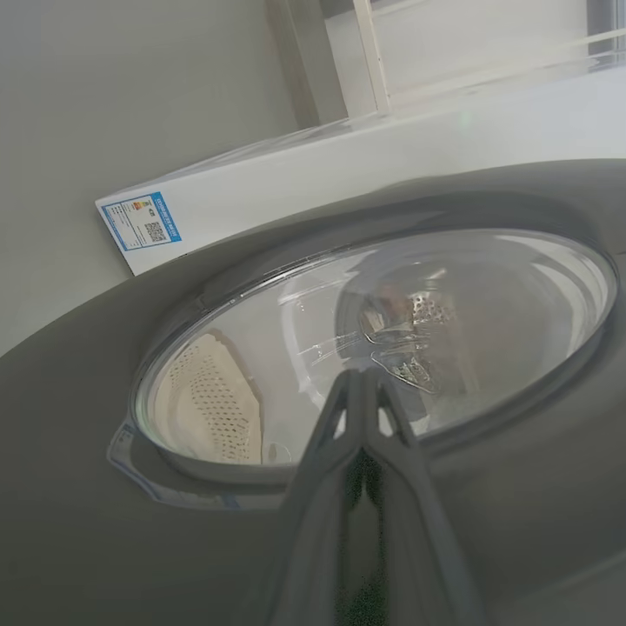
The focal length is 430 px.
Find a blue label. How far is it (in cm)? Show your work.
Pixel: (142, 220)
Opposite edges: (134, 198), (147, 248)
Size in pixels = √((147 - 134)² + (248 - 198)²) = 52 px
Real size ≈ 7.2 cm
Depth = focal length · real size / size in pixels = 430 · 7.2 / 52 = 59.5 cm
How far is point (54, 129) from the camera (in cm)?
52.3
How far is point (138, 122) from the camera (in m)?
0.639
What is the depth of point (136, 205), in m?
0.590
